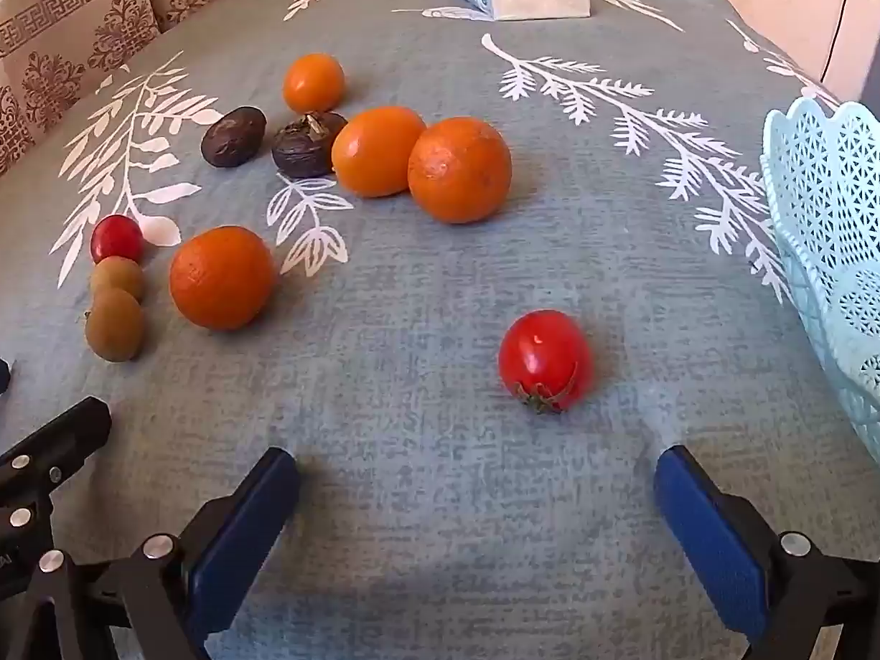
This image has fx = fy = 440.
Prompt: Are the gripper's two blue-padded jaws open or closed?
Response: Open

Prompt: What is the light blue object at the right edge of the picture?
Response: A plastic lattice basket

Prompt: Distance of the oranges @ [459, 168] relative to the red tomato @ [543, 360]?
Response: Taking depth into account, the red tomato @ [543, 360] and the oranges @ [459, 168] are 7.4 cm apart.

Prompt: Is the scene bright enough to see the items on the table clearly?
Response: Yes, the scene is well lit and the items on the table are easy to see.

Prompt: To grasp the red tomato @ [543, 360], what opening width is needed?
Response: The red tomato @ [543, 360] is approximately 2.6 cm in width.

